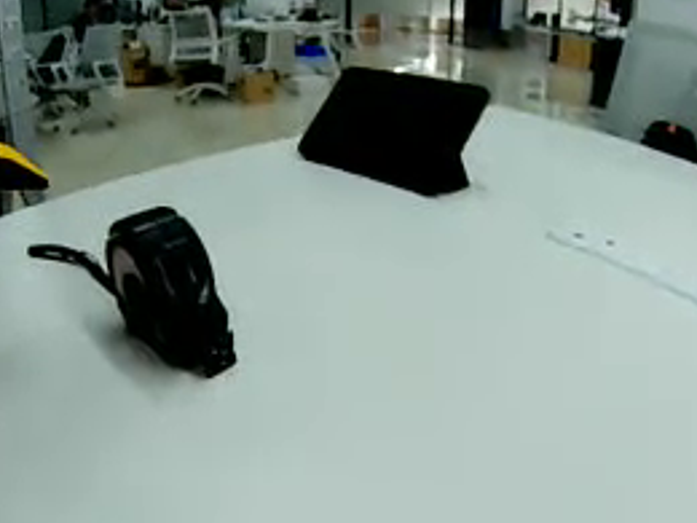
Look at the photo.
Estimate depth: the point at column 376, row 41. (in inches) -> ~199.8 inches
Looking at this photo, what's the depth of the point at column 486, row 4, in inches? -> ~198.8 inches
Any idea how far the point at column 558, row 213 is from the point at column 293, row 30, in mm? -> ~4494 millimetres
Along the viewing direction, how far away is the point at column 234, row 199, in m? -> ~0.588 metres
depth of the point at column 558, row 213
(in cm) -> ~59.0 centimetres
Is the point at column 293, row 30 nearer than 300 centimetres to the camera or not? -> no
